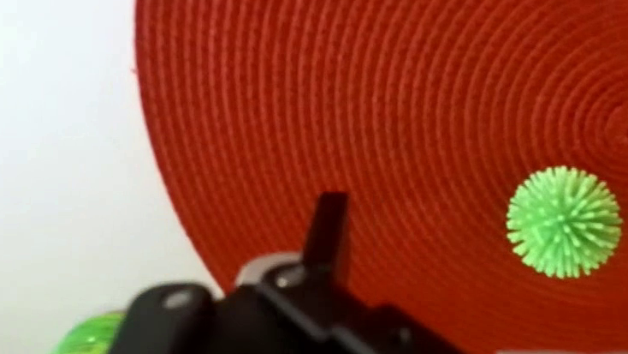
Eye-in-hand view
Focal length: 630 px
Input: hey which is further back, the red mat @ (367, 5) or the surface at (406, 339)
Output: red mat @ (367, 5)
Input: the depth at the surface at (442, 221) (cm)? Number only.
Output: 24.8
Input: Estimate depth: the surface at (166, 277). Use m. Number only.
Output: 0.298
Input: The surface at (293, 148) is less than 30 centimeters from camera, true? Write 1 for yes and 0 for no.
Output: 1
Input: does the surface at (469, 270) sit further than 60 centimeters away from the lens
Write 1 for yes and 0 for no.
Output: 0
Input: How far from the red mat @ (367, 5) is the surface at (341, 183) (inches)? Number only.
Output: 2.8
